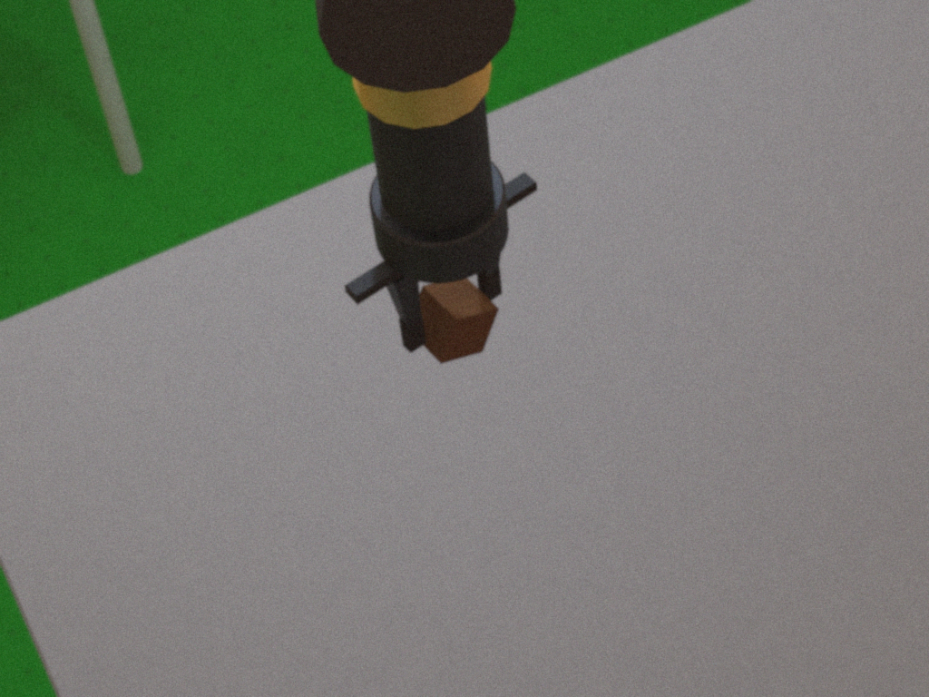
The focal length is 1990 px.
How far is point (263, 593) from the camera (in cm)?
116.5
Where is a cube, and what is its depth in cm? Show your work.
Location: (455, 319)
Edge pixels: (424, 325), (496, 315)
Size in pixels = sqrt((496 - 424)**2 + (325 - 315)**2) = 73 px
Physical size ~ 3.5 cm
Depth = focal length * physical size / size in pixels = 1990 * 3.5 / 73 = 95.4 cm
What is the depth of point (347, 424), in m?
1.233
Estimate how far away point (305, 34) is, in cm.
276.4
